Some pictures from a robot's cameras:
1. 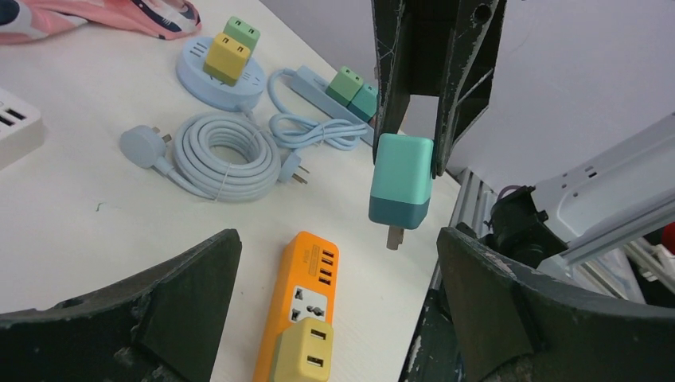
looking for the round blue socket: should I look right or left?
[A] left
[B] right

[A]

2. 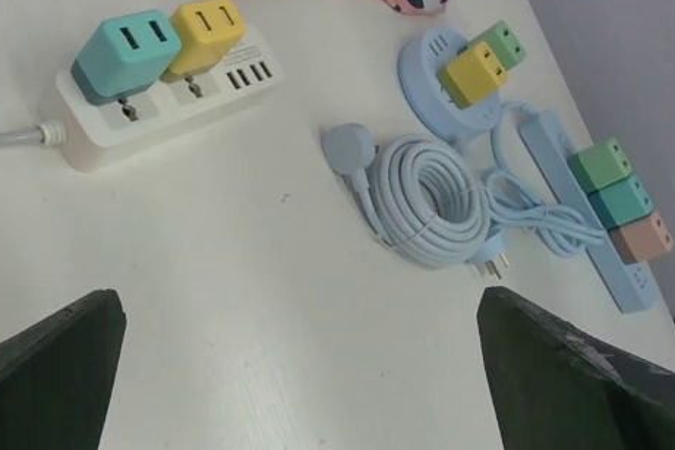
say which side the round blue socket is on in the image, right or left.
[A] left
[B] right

[B]

